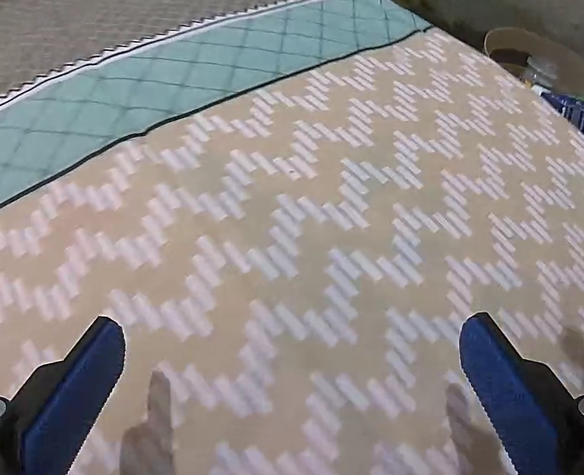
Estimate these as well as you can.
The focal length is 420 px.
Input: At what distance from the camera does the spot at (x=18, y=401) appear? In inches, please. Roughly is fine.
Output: around 3 inches
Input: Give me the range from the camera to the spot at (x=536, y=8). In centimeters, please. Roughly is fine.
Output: around 39 centimeters
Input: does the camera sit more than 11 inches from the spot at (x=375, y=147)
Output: no
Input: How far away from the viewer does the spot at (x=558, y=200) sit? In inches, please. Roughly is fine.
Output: around 9 inches
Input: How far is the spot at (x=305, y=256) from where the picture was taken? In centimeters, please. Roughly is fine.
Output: around 18 centimeters
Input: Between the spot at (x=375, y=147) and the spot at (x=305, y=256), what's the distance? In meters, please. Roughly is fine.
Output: around 0.08 meters
